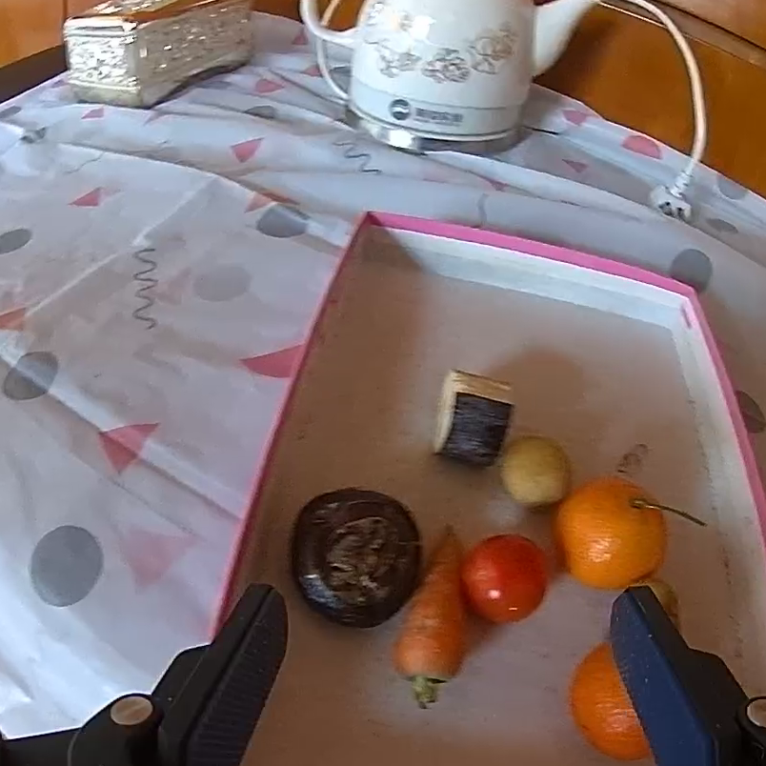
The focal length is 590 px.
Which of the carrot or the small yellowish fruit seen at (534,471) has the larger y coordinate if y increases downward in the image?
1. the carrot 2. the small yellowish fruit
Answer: 1. the carrot
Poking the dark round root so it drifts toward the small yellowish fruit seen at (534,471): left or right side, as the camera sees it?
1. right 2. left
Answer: 2. left
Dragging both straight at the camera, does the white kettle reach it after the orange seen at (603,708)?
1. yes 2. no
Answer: 1. yes
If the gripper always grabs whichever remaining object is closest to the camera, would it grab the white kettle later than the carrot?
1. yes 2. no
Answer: 1. yes
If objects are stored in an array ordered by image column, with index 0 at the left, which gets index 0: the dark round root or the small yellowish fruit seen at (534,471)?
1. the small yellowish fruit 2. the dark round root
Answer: 2. the dark round root
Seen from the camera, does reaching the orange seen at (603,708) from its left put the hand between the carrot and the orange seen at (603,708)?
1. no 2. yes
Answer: 2. yes
